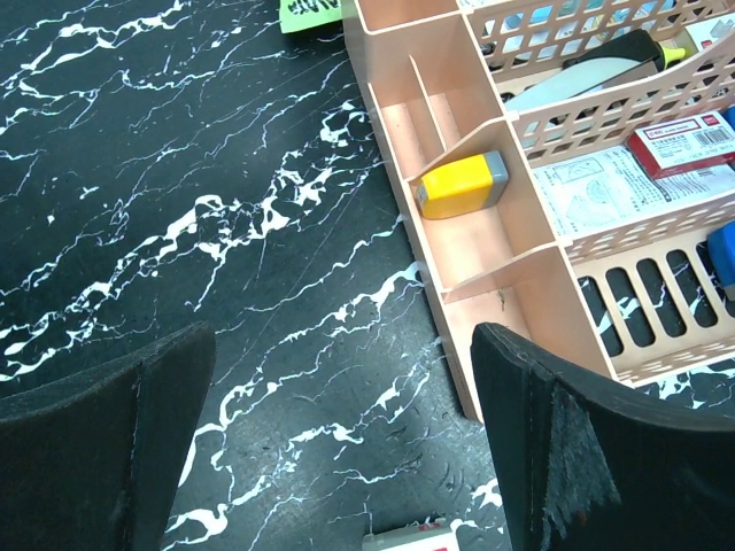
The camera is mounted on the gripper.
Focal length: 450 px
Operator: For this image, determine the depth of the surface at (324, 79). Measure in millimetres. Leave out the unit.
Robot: 373
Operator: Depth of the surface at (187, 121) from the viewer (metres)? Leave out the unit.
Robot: 0.366
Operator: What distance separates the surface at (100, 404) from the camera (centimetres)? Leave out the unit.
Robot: 8.2
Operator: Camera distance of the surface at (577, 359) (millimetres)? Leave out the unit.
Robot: 253
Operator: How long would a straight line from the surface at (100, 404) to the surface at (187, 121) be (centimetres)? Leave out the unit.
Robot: 33.6
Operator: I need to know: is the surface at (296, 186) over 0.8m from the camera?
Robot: No.
